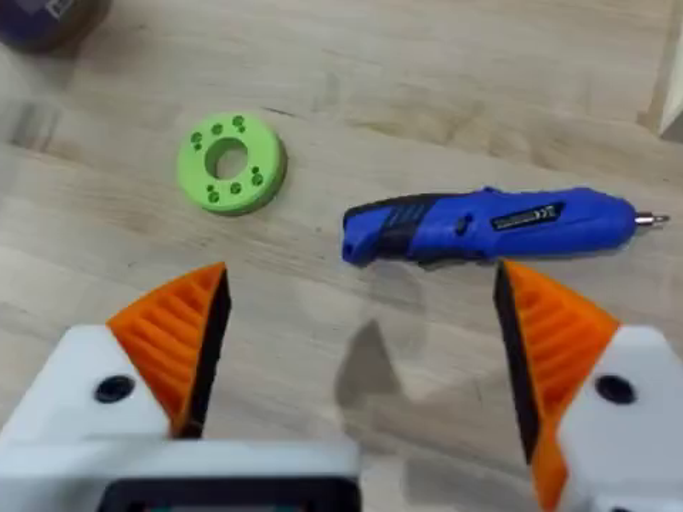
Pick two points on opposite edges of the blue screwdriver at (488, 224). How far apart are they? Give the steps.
Physical span ≈ 21.6 cm
Opposite edges: (345, 234), (650, 213)
Apparent span = sqrt((650 - 345)^2 + (234 - 213)^2) = 306 px
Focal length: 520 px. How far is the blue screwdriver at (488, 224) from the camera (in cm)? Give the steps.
Depth = focal length * physical span / apparent span = 520 * 21.6 / 306 = 36.7 cm
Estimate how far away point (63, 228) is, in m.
0.46
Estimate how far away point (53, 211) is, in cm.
46.9
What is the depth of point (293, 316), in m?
0.41
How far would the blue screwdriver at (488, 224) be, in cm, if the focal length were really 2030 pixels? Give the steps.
Depth = focal length * physical span / apparent span = 2030 * 21.6 / 306 = 143.3 cm
